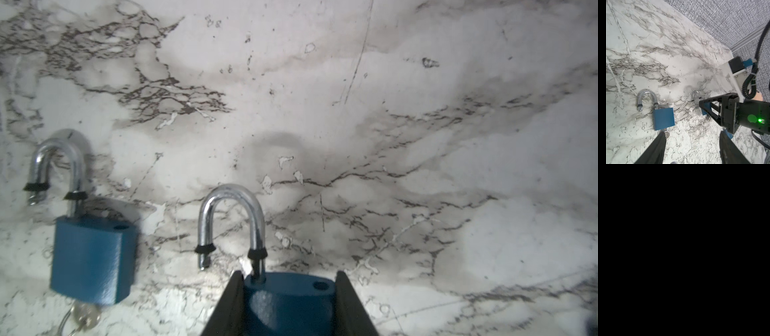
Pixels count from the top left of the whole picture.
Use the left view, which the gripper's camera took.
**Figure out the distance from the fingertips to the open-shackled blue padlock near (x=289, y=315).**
Close to 0.016 metres.

